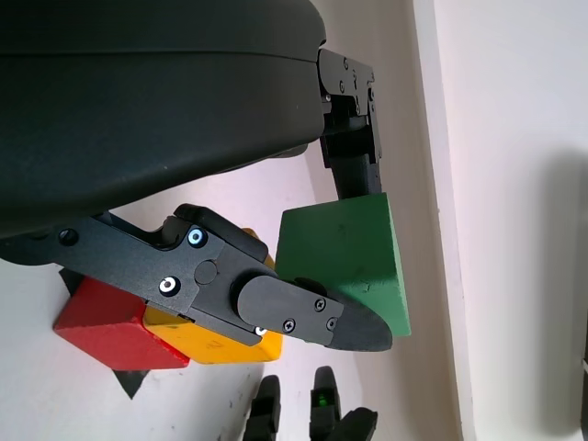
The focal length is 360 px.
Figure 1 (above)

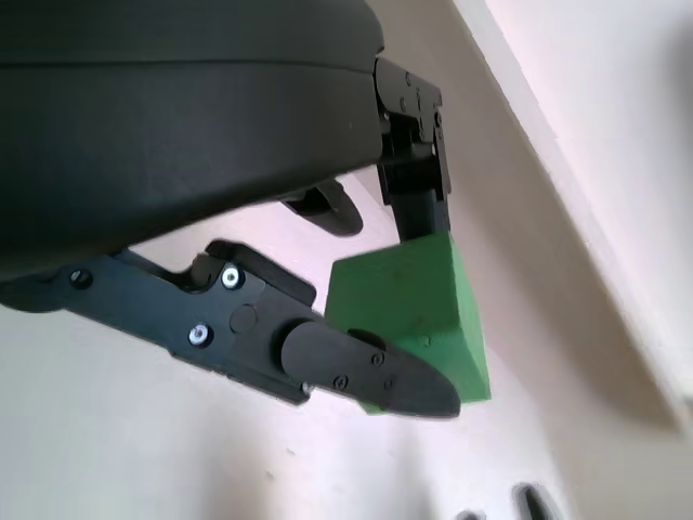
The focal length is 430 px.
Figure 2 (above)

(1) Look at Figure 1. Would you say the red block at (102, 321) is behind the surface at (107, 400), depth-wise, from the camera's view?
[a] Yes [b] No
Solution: b
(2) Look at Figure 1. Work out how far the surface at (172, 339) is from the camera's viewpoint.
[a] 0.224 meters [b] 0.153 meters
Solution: b
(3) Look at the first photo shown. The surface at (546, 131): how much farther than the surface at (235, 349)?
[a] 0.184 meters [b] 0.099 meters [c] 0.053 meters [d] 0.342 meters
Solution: d
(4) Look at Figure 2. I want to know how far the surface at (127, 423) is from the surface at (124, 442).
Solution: 0.008 meters
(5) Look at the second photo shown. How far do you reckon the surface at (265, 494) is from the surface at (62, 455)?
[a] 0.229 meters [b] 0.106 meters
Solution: b
